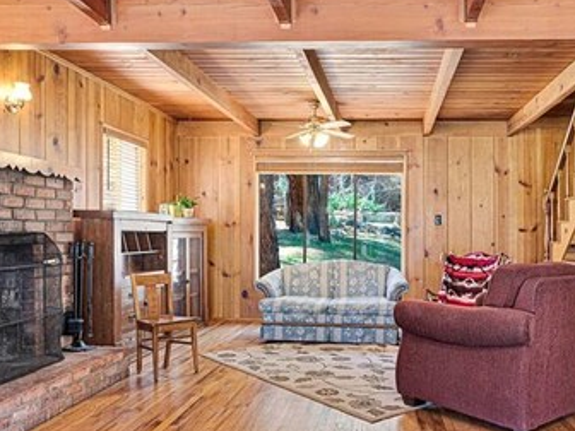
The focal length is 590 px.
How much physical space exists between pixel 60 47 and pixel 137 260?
2768mm

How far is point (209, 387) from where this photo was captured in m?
4.31

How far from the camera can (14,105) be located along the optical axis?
4.29 metres

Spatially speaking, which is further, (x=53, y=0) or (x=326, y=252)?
(x=326, y=252)

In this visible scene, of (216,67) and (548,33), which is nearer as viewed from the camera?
(548,33)

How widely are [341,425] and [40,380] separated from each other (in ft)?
6.05

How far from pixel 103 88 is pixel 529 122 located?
176 inches

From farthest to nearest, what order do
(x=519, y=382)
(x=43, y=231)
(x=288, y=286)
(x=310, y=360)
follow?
(x=288, y=286) → (x=310, y=360) → (x=43, y=231) → (x=519, y=382)

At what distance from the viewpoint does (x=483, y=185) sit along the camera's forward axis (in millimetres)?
7440

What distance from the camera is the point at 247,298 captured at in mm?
7760

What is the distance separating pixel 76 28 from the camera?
11.9 ft

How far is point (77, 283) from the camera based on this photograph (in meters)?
4.89

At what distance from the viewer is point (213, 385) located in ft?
14.3

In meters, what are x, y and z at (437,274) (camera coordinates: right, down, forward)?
(1.88, 0.75, 7.44)

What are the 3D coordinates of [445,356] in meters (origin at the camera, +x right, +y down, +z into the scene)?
(0.97, 0.87, 3.59)

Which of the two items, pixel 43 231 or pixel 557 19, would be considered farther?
pixel 43 231

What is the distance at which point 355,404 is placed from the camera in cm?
387

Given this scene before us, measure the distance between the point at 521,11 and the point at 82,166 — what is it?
3.76m

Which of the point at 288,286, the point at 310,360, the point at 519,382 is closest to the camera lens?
the point at 519,382

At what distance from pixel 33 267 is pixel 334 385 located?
2328 mm

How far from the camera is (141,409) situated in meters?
3.72

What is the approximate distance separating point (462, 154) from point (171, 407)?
5155 millimetres

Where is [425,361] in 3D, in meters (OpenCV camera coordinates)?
(0.87, 0.93, 3.71)
